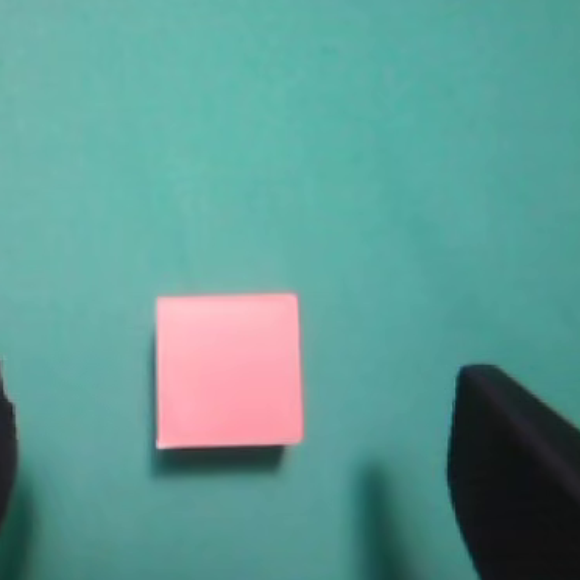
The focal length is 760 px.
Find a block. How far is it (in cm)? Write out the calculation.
Pixel: (226, 348)
Opposite edges: (225, 296), (230, 446)
Size in pixels = sqrt((230 - 225)^2 + (446 - 296)^2) = 150 px
Actual size ≈ 3.0 cm
Depth = focal length * actual size / size in pixels = 760 * 3.0 / 150 = 15.2 cm
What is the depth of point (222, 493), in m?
0.180
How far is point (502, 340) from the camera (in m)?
0.185
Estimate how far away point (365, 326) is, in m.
0.186
